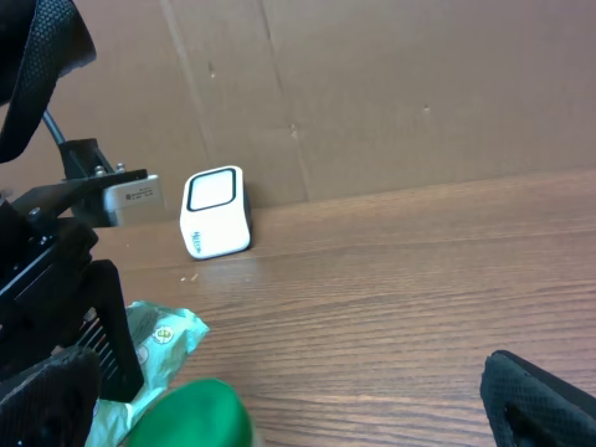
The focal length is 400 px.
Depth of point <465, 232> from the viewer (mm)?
464mm.

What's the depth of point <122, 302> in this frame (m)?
0.206m.

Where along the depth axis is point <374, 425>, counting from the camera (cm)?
27.8cm.

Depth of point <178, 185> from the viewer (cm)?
69.7cm.

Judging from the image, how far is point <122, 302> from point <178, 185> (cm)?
51.6cm.

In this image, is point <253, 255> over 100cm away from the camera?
No.

